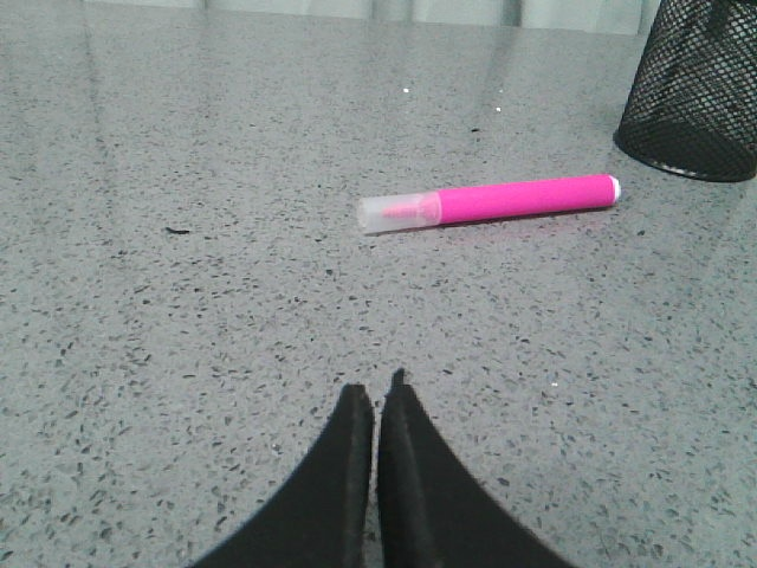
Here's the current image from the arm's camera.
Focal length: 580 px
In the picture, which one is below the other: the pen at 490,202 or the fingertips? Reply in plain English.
The fingertips appear below the pen at 490,202 in the picture.
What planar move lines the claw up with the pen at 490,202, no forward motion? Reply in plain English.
5.2 centimeters to the right and 0.4 centimeters up should do it.
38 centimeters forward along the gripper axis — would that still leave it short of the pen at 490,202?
no
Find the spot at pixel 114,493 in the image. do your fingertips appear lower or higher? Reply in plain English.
In the image, the fingertips appear higher than the spot at pixel 114,493.
